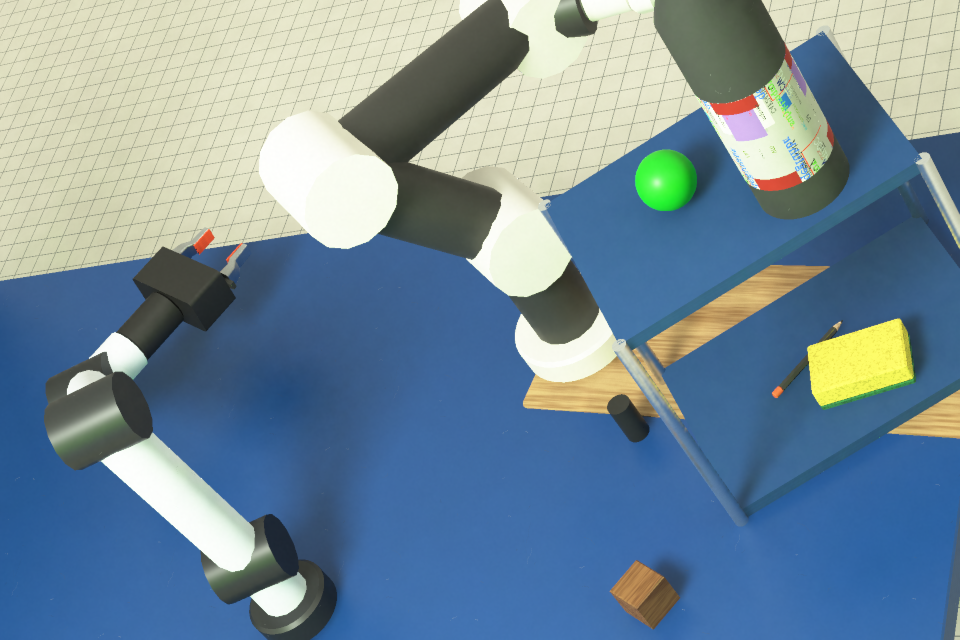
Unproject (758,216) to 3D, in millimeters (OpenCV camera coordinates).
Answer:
(251, -93, 2027)

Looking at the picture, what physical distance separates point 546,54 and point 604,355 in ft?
1.069

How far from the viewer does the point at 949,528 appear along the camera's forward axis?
2.077 metres

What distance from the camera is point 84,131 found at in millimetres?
4528

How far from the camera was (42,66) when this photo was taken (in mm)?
4765

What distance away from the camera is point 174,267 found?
2.659 m

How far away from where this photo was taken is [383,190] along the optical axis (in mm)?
2177

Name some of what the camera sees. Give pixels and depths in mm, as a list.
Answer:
- cylinder (628, 418): 2302 mm
- block (645, 594): 2144 mm

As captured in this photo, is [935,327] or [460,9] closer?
[935,327]

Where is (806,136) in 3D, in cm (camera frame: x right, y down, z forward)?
(28.2, -15.8, 194.4)

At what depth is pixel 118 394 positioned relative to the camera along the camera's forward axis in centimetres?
211.2

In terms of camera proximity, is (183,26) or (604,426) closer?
(604,426)

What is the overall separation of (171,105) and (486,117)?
0.797 m

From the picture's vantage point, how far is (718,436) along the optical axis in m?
2.259

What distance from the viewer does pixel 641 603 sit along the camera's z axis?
2.141 meters

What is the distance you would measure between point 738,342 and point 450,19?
6.439ft

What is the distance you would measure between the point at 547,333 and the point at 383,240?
1.275ft

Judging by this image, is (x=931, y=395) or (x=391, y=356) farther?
(x=391, y=356)
